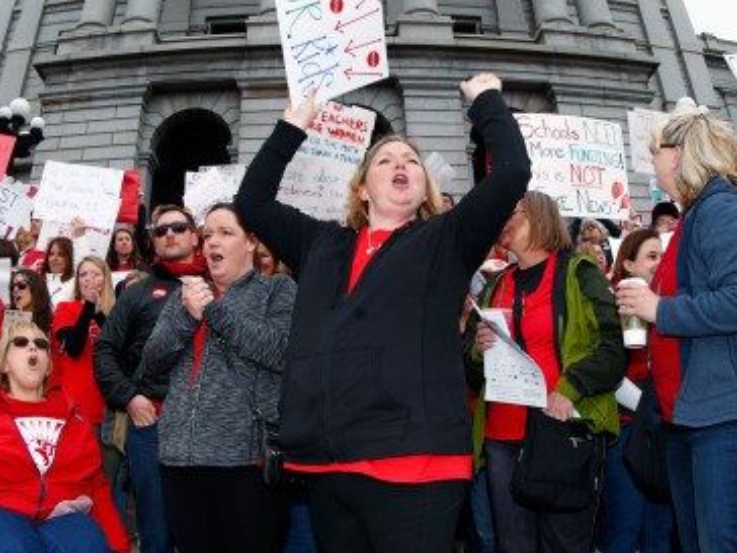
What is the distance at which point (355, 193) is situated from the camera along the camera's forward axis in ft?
10.2

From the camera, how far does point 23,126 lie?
1517cm

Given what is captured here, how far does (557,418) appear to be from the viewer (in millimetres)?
3445

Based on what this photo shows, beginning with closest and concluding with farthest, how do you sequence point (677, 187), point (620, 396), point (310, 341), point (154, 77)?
point (310, 341) → point (677, 187) → point (620, 396) → point (154, 77)

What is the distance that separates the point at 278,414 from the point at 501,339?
1227 millimetres

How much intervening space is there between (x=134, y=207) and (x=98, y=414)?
6.46 metres

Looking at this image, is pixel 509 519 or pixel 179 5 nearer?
pixel 509 519

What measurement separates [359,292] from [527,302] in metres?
1.33

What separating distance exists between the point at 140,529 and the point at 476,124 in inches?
116

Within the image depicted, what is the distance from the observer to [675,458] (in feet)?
10.7

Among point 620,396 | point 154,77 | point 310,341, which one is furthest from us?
point 154,77

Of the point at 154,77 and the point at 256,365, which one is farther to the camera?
the point at 154,77

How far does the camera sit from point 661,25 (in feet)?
97.1

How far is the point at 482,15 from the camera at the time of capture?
26.0 meters

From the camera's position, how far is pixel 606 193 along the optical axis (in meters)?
8.56

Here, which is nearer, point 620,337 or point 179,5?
point 620,337

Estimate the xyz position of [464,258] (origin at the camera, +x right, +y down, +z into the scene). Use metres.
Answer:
(0.35, -0.07, 2.78)

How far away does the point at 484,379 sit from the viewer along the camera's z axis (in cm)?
382

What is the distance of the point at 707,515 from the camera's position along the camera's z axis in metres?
2.93

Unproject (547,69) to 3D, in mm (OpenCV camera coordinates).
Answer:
(4891, -5633, 20811)

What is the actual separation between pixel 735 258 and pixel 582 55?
63.1 feet

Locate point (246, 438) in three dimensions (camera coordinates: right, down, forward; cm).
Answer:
(-52, 69, 326)

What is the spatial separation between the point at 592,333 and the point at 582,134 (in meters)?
5.31
